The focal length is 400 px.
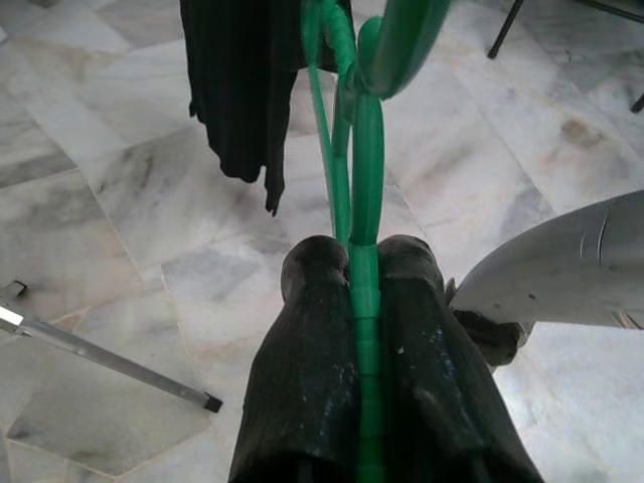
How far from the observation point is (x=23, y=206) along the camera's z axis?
88.1cm

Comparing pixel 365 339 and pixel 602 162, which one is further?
pixel 602 162

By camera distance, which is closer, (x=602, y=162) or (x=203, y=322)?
(x=203, y=322)

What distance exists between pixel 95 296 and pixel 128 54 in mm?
670

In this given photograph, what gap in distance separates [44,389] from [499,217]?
3.194 feet

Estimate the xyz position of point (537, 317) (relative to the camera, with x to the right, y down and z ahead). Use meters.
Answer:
(0.178, 0.061, 0.330)

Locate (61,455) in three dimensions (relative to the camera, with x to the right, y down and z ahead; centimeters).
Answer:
(-43.6, 35.4, 67.1)

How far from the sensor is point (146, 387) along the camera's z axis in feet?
2.378

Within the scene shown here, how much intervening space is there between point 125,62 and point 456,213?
0.933m

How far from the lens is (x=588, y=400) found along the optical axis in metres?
0.753

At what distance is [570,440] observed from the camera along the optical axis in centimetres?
72.2

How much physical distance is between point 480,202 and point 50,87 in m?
1.099

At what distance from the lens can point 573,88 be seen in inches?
43.63

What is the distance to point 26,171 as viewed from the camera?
2.999 ft

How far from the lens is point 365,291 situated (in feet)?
0.249

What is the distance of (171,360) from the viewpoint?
0.750 metres

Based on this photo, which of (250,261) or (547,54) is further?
(547,54)

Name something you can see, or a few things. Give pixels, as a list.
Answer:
- green hanger (364,152)
